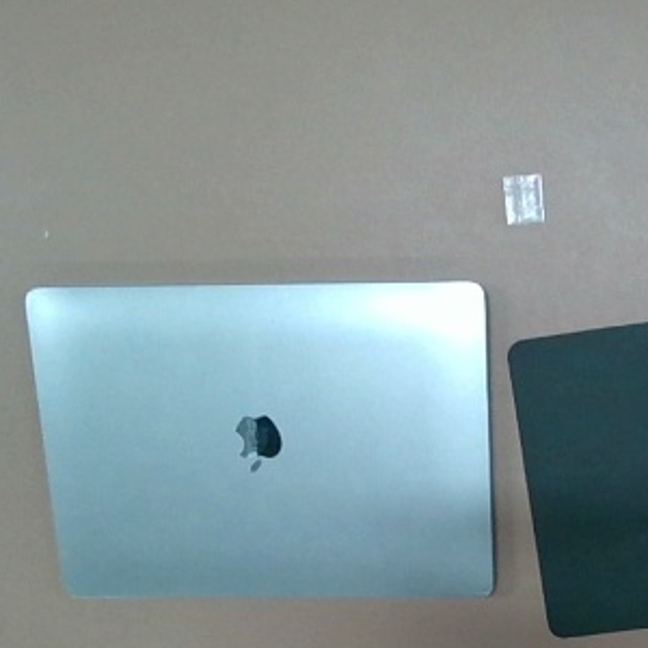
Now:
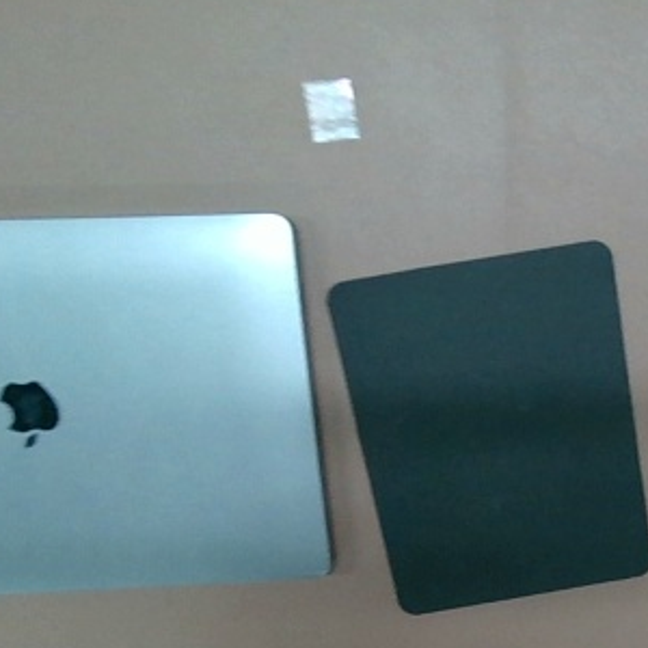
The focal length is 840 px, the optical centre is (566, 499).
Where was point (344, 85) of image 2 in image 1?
[536, 179]
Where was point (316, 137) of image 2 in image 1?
[509, 220]
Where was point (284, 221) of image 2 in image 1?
[478, 288]
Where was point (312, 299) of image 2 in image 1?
[496, 354]
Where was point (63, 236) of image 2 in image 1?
[300, 298]
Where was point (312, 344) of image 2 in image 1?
[492, 393]
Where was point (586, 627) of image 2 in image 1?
out of view
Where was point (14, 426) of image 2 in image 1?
[243, 453]
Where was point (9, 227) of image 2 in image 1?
[259, 291]
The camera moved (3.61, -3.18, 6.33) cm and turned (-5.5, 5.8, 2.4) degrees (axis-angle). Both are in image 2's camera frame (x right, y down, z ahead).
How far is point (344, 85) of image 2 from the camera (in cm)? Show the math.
Match in image 1: (536, 179)
Lens distortion: small
With the camera's turn undone = (536, 179) rotated by (5.5, -5.8, -2.4) degrees = (431, 83)
Shift in x = 431 − 344 = 87 px
Pixels from centre = 431 − 566 = -135 px
Depth = (focal length × move right − pixels from centre × move ahead) ÷ shift = (840 × 3.61 − (-135) × 6.33) ÷ 87 = (3032.4 − (-854.55)) ÷ 87 = 3886.95 ÷ 87 = 44.7 cm
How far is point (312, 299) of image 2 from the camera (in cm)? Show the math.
Match in image 1: (496, 354)
Lens distortion: small
With the camera's turn undone = (496, 354) rotated by (5.5, -5.8, -2.4) degrees = (399, 272)
Shift in x = 399 − 312 = 87 px
Pixels from centre = 399 − 566 = -167 px
Depth = (focal length × move right − pixels from centre × move ahead) ÷ shift = (840 × 3.61 − (-167) × 6.33) ÷ 87 = (3032.4 − (-1057.11)) ÷ 87 = 4089.51 ÷ 87 = 47.0 cm
